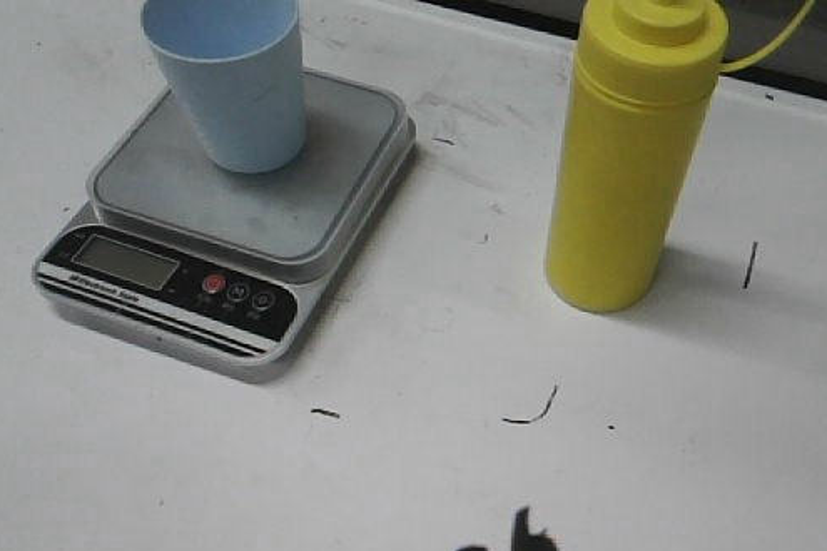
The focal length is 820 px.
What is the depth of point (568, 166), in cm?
38.8
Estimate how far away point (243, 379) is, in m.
0.430
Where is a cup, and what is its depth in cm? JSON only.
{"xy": [229, 75], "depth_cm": 38.9}
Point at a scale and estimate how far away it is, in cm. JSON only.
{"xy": [229, 201], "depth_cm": 44.9}
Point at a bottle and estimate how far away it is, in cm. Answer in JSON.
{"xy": [625, 156], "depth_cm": 36.5}
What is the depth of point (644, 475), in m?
0.413
